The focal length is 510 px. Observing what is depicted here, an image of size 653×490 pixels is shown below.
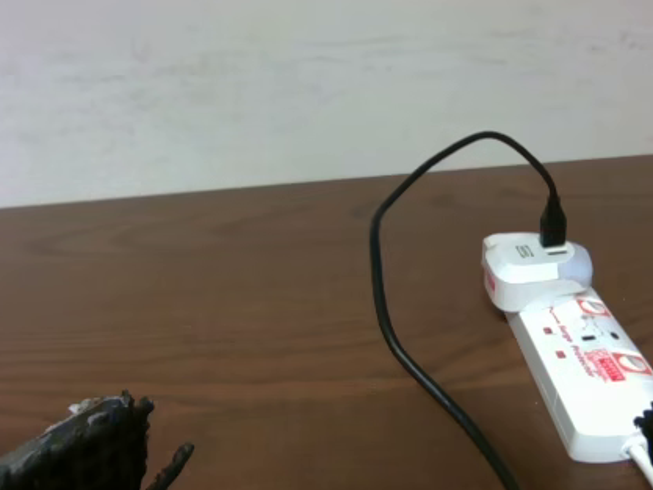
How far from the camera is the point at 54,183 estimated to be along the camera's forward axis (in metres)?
0.643

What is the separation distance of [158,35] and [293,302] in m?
0.330

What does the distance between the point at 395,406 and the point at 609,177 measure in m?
0.415

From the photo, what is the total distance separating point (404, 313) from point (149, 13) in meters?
0.406

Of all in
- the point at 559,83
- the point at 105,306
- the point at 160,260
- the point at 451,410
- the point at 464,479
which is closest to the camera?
the point at 464,479

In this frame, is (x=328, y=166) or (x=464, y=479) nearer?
(x=464, y=479)

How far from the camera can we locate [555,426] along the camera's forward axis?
0.280 m

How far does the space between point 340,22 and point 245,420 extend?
1.355 feet

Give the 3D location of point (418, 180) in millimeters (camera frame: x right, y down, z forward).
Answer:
(112, -77, 602)

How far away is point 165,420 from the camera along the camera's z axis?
331mm

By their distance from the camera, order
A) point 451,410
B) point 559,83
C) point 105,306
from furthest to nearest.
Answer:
point 559,83 → point 105,306 → point 451,410

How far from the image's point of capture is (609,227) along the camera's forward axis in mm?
460

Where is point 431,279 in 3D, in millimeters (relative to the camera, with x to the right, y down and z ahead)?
(90, 29, 424)

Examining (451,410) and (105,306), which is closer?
(451,410)

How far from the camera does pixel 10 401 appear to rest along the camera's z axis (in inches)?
14.42

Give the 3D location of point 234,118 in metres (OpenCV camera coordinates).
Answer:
(-0.103, -0.144, 0.596)

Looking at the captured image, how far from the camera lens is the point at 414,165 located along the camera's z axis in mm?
619

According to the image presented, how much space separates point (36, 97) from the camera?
1.938 ft

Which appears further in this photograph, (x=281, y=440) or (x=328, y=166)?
(x=328, y=166)

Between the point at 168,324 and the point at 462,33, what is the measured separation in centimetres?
41.7

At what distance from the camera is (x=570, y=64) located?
55.0 cm

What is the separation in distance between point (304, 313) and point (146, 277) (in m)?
0.166

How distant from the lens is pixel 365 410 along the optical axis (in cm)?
31.2
